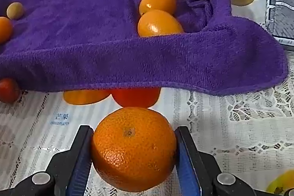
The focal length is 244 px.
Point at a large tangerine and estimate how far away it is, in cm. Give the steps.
Position in the image: (134, 149)
Edge pixels: (91, 149), (176, 149)
Size in the image = 176 - 91 = 85 px
Actual size ≈ 3.7 cm
Distance = focal length · actual size / size in the image = 244 · 3.7 / 85 = 10.6 cm
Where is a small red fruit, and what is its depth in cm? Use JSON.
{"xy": [7, 89], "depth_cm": 19.9}
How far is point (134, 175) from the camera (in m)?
0.095
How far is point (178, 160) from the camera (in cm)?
10.5
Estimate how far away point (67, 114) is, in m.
0.184
